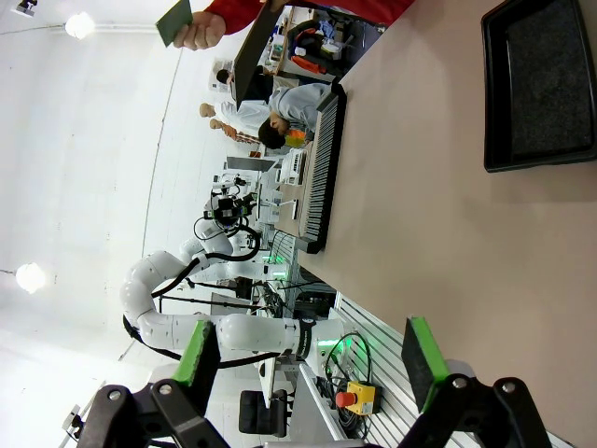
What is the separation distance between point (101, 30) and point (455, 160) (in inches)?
240.45

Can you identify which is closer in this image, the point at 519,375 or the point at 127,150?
the point at 519,375

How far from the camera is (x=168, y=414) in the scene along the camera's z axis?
3.29 inches

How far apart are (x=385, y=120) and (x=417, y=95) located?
0.395ft

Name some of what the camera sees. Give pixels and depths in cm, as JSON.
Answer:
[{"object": "lamps", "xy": [78, 26], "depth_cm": 298.1}]

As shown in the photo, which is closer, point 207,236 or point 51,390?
point 207,236

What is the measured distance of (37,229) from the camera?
14.172 ft

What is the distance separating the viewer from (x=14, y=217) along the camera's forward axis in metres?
4.163

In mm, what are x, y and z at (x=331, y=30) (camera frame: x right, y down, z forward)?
(395, -2563, 3706)

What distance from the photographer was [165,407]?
8.6 centimetres

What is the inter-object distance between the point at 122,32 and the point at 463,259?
5.990 meters

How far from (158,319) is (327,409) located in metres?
0.614

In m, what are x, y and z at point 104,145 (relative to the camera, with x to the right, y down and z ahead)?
(-3.046, -1.360, 4.468)

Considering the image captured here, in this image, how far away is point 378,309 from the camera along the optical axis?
21.61 inches

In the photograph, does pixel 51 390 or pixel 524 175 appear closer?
pixel 524 175

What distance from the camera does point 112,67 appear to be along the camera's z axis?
4.322 metres

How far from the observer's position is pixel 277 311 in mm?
2219

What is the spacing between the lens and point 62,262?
4502 mm
